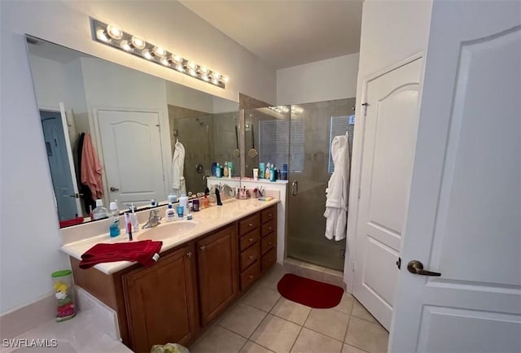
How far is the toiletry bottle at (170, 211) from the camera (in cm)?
173.7
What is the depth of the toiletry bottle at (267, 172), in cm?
275.6
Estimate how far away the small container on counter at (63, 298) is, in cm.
123.3
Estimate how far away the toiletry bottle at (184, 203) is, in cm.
185.4
